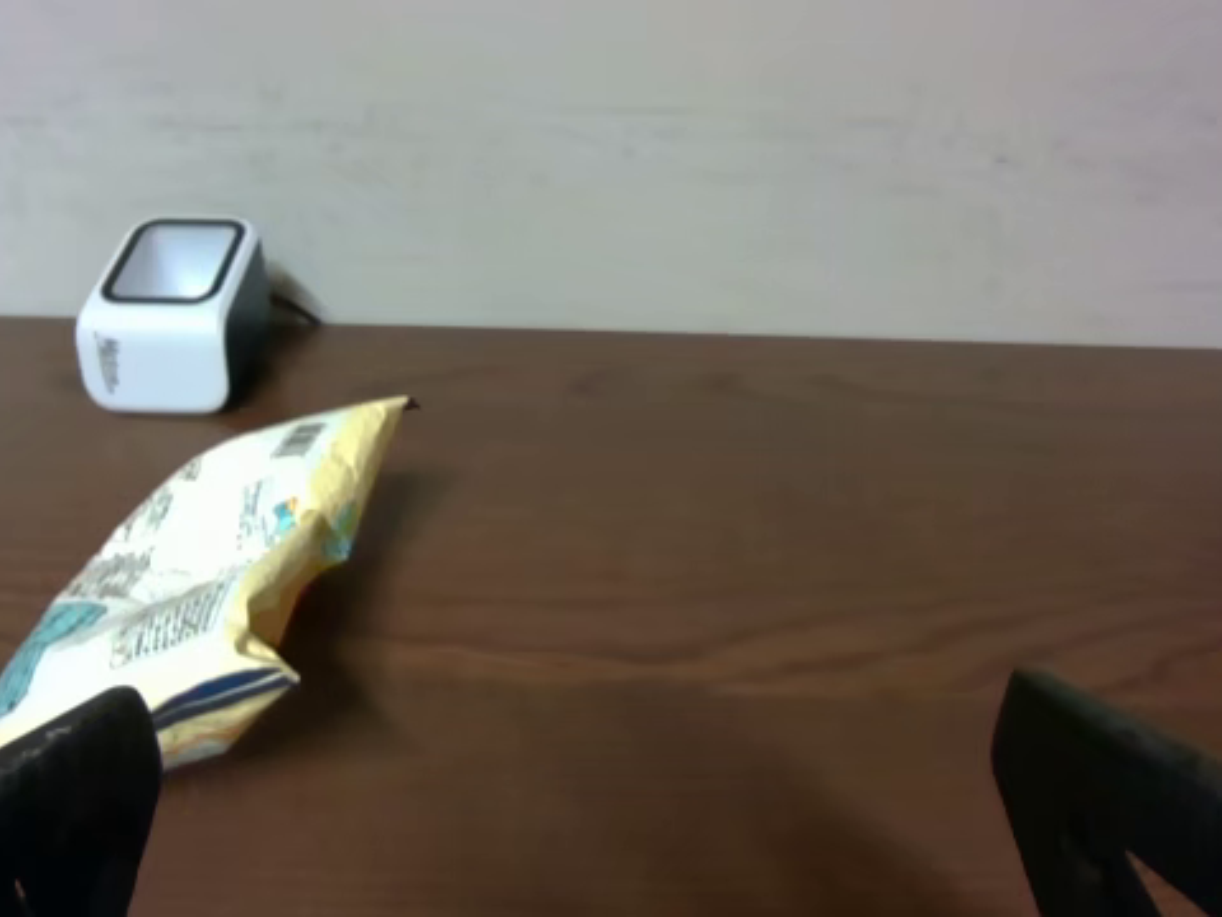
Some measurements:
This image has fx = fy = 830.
Prompt: width check, the small white box-shaped scanner vs 5 centimetres: is it wider
Response: yes

Prompt: What distance separates the small white box-shaped scanner from the camera?
Response: 47.1 centimetres

